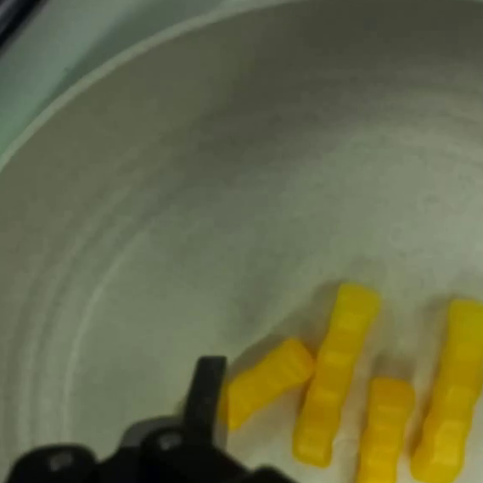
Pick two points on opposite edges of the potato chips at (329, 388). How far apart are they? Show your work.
Actual span ≈ 5.3 cm
Edges: (306, 462), (362, 286)
Span in pixels = sqrt((362 - 306)^2 + (462 - 286)^2) = 185 px
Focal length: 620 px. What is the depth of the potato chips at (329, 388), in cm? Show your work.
Distance from the camera = focal length * actual span / span in pixels = 620 * 5.3 / 185 = 17.8 cm
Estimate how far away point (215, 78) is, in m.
0.155
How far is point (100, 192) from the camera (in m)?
0.169
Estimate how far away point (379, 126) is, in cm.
16.9
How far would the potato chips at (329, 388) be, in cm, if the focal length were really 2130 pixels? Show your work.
Distance from the camera = focal length * actual span / span in pixels = 2130 * 5.3 / 185 = 61.0 cm
